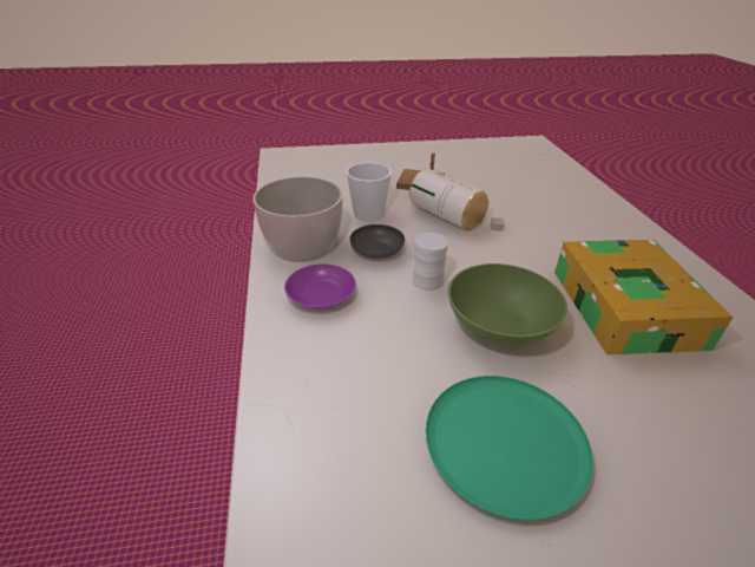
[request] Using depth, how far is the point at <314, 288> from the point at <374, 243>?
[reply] 14.1 centimetres
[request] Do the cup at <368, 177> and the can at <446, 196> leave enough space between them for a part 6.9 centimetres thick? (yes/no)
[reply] no
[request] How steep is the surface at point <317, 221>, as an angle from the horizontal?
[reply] 88 deg
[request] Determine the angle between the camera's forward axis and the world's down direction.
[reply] 53 deg
